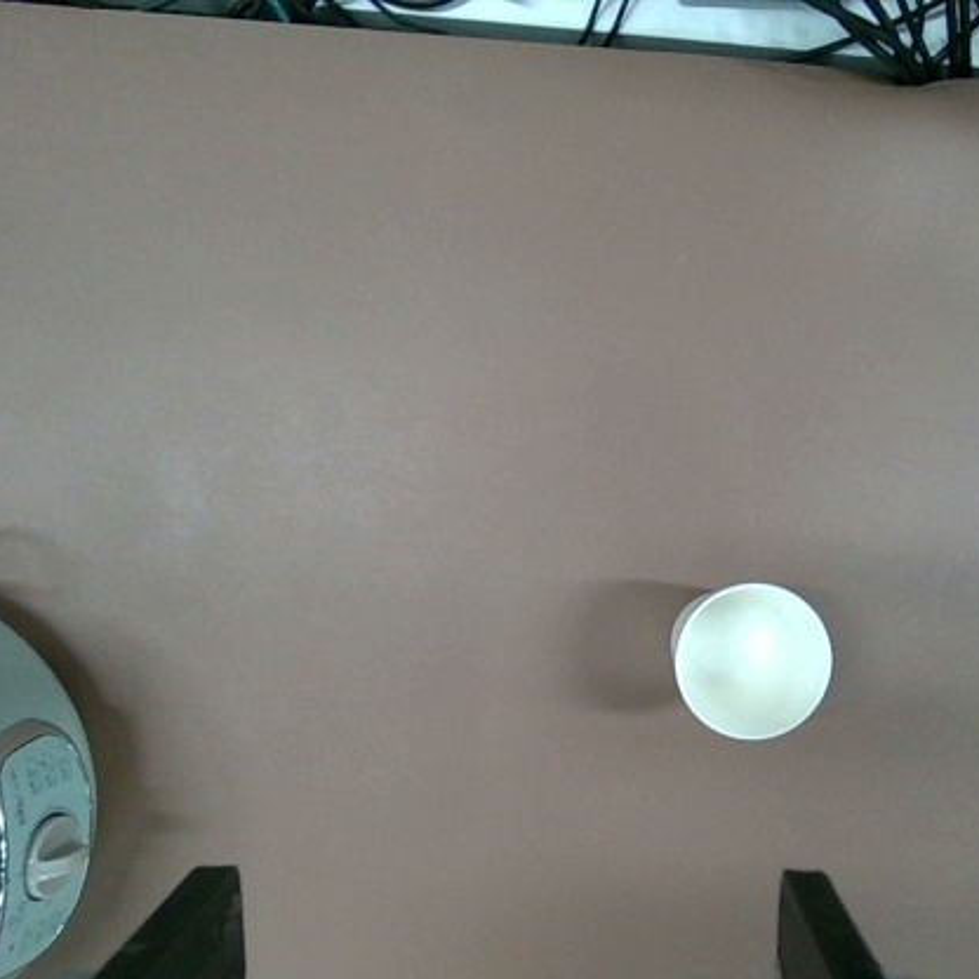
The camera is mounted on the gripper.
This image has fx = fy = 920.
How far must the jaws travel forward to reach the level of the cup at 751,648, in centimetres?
31

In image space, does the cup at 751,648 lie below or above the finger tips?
above

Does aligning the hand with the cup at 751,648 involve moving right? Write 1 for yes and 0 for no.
1

